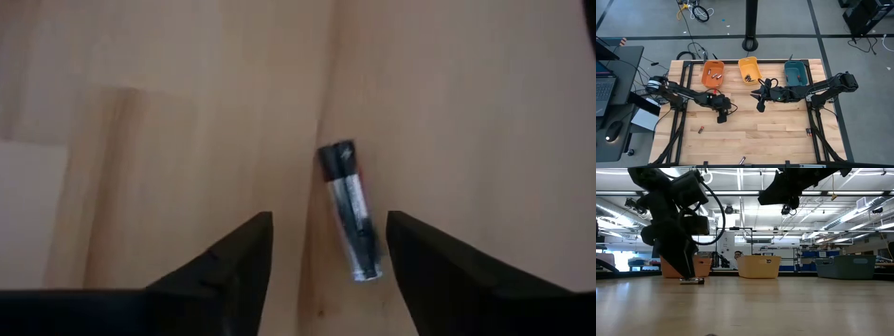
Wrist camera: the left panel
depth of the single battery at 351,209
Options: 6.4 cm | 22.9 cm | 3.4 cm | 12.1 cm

12.1 cm

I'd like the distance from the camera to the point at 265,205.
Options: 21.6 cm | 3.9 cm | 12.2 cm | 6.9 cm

12.2 cm

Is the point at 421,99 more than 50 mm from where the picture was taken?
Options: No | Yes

Yes

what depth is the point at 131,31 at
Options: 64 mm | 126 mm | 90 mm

126 mm

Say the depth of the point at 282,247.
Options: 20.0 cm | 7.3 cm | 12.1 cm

12.1 cm

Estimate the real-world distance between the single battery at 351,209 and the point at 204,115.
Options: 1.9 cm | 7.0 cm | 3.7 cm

7.0 cm

